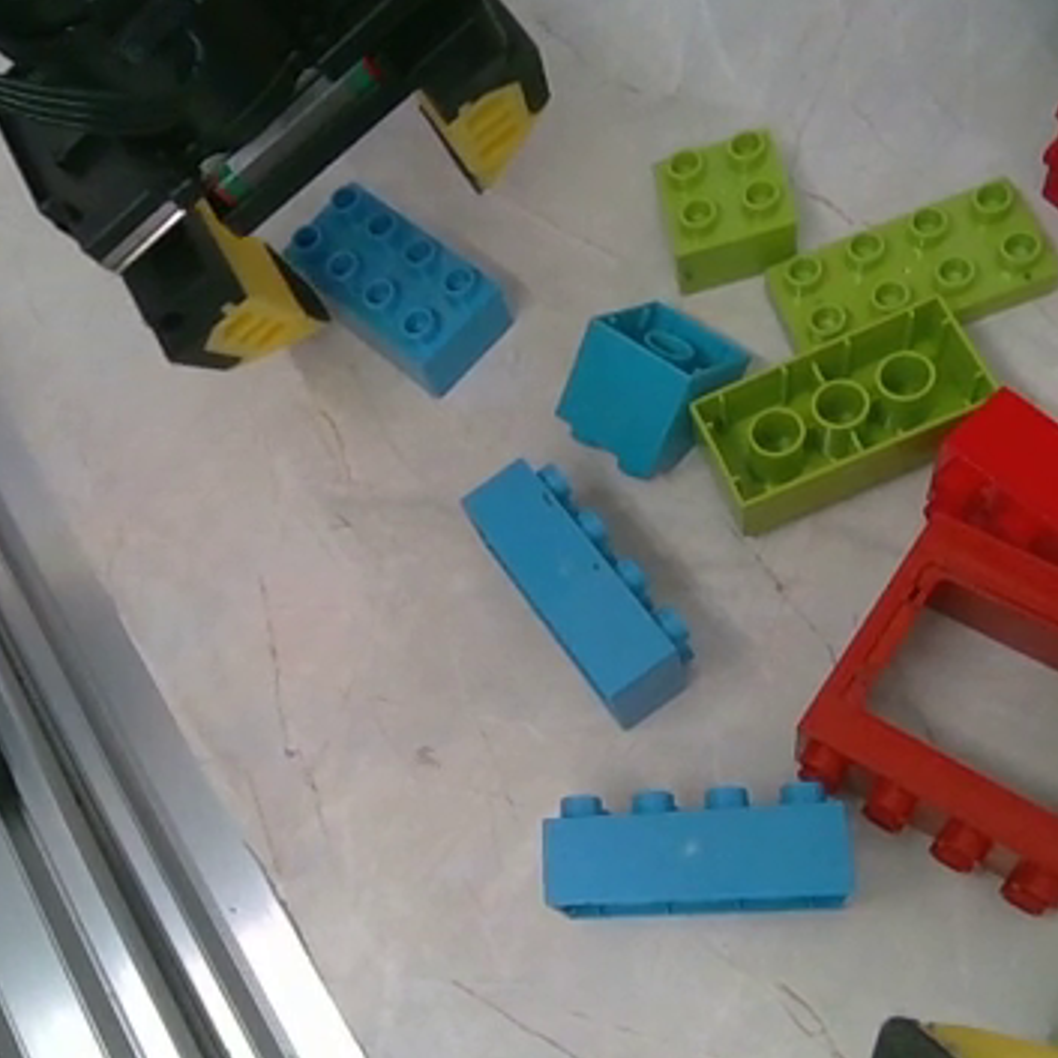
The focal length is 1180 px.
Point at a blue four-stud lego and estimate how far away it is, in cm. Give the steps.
Location: (696, 852)
Opposite edges: (545, 855), (853, 843)
Size in pixels = √((853 - 545)² + (855 - 843)²) = 308 px
Actual size ≈ 6.3 cm
Distance = focal length · actual size / size in pixels = 1180 · 6.3 / 308 = 24.1 cm
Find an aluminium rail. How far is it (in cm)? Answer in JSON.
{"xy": [145, 915], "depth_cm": 32.0}
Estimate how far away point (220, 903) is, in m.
0.31
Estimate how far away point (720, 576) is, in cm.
29.7
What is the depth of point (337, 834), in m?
0.31
